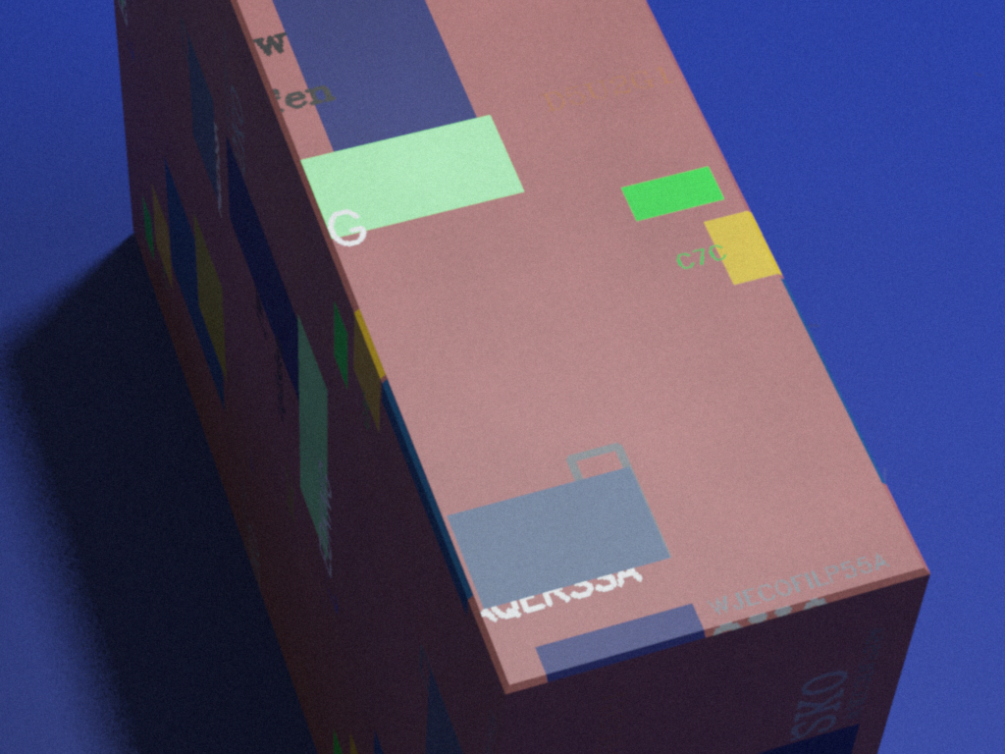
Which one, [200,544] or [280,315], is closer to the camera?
[280,315]

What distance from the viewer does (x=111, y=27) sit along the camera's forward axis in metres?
0.706

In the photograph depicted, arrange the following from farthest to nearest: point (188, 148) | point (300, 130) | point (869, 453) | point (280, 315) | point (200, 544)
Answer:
point (200, 544)
point (188, 148)
point (280, 315)
point (300, 130)
point (869, 453)

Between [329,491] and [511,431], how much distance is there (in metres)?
0.078

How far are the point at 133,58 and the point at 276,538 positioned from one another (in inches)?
3.90

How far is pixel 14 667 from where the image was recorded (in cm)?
60.9

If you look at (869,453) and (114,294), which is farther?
(114,294)

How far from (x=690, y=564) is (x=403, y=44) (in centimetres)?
10.2

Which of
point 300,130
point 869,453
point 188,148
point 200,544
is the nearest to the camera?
point 869,453

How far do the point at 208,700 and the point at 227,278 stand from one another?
9.3 cm

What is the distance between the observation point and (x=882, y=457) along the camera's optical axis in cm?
64.7

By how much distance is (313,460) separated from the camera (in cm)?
52.0

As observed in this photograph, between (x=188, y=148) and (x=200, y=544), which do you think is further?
(x=200, y=544)

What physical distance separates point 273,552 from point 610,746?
0.532ft

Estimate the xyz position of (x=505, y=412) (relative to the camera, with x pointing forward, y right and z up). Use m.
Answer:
(0.443, 0.000, -0.005)

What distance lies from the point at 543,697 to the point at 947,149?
305mm

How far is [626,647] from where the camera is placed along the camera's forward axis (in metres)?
0.421

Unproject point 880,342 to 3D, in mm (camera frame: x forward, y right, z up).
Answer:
(664, 81, 7)

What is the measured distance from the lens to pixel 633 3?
0.489 metres

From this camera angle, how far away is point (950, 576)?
63.1 centimetres

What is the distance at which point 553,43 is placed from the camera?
484mm

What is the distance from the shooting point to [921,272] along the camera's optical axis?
0.676 metres

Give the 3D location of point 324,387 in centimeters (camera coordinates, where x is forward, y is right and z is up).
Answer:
(49.2, -2.8, -0.2)
